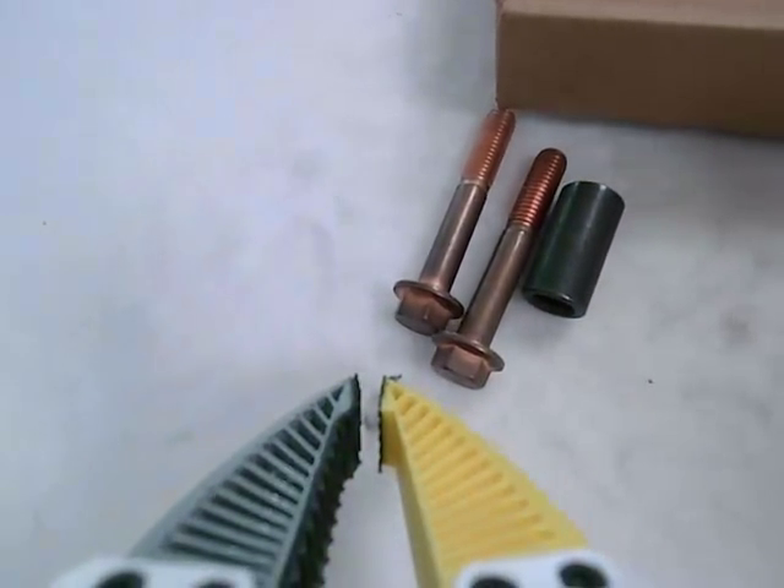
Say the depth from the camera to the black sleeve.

Roughly 0.14 m.

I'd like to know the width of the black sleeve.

Roughly 0.02 m.

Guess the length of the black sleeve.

Roughly 0.04 m.

